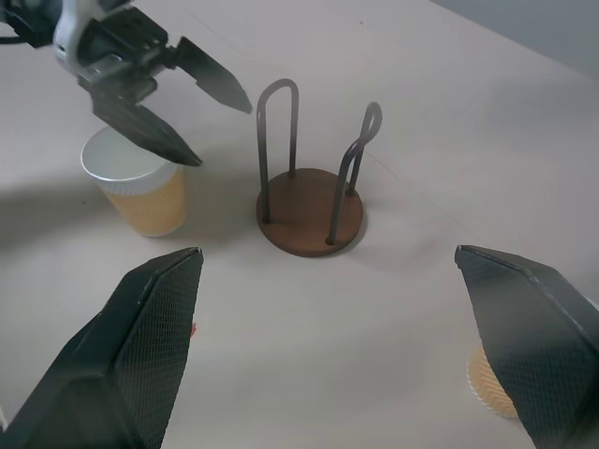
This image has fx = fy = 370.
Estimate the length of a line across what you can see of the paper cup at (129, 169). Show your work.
Actual size ≈ 10.1 cm
Edges: (94, 135), (182, 222)
Size in the image = √((182 − 94)² + (222 − 135)²) = 124 px
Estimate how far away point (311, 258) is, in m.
0.33
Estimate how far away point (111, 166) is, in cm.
27.3
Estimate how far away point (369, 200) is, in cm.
37.3
